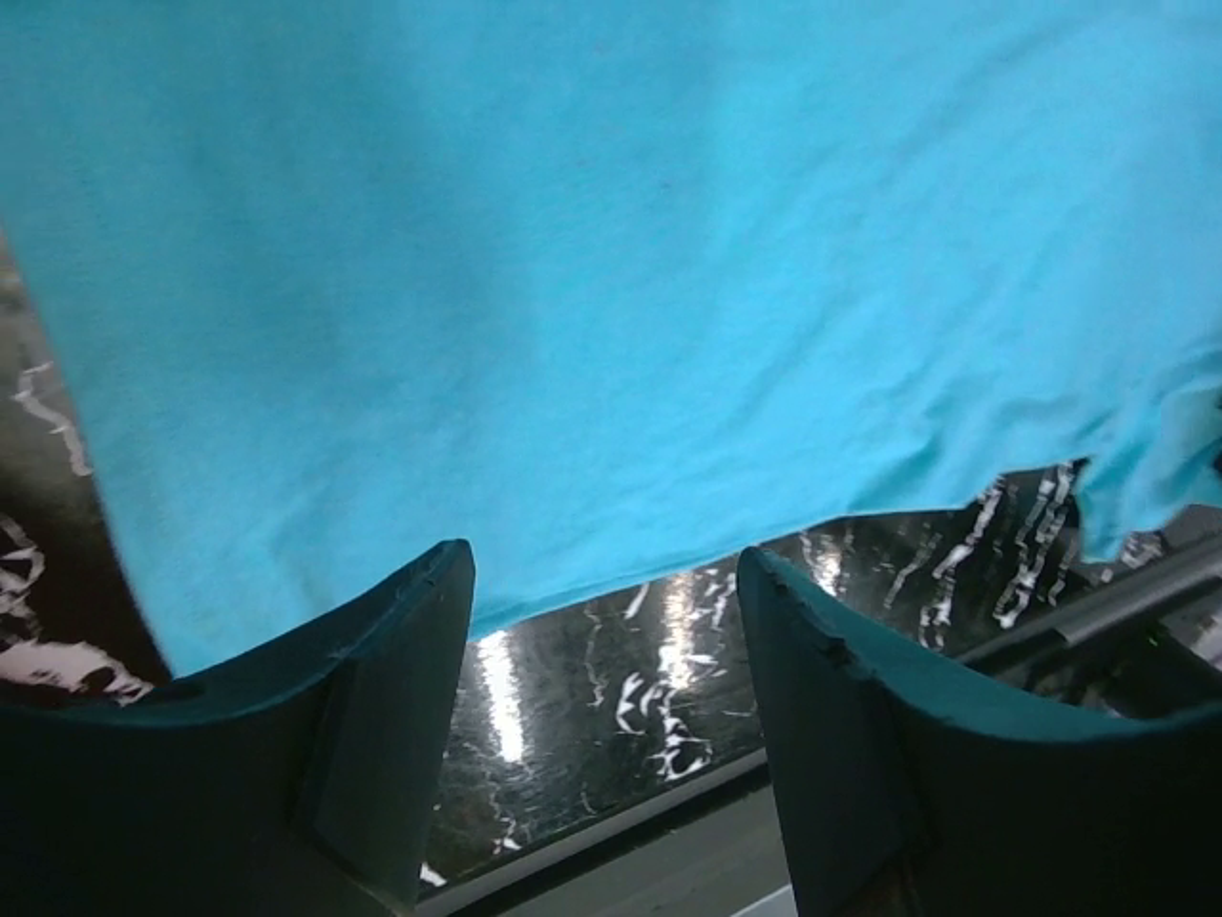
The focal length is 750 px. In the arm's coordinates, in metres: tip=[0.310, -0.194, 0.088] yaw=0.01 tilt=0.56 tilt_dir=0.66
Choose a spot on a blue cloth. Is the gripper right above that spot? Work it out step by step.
Blue cloth: at (613, 295)
Spot straight below the gripper: (486, 409)
Error right in the image ≈ 0.038 m
Error up in the image ≈ 0.028 m
Image right, in the arm's axes = (cos(yaw), sin(yaw)) = (cos(0.01), sin(0.01)) = (1.000, 0.010)
Image up, in the arm's axes = (-sin(yaw), cos(yaw)) = (-0.010, 1.000)
Move = error right × image right + error up × image up = 0.038 × (1.000, 0.010) + 0.028 × (-0.010, 1.000) = (0.038, 0.028) m
Target = tip + move = (0.310, -0.194) + (0.038, 0.028) = (0.348, -0.166) m
Length of the move = √(0.038² + 0.028²) = 0.047 m
Lined up (within 0.02 m)? 0.047 ≥ 0.02, so no
